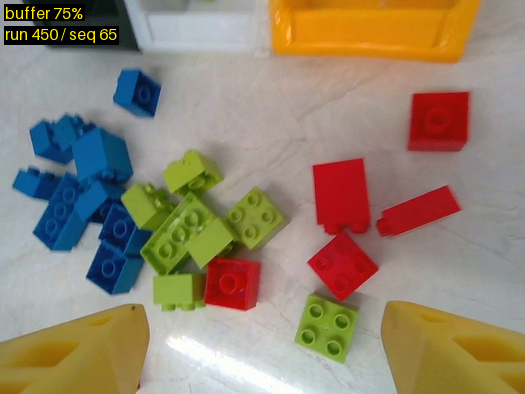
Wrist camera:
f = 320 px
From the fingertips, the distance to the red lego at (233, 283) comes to five inches.
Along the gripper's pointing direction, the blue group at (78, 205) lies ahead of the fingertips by six inches.
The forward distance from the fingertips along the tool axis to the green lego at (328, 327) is three inches.
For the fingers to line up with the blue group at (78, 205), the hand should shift six inches to the left.
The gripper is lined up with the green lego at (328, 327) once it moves two inches to the right and three inches down.
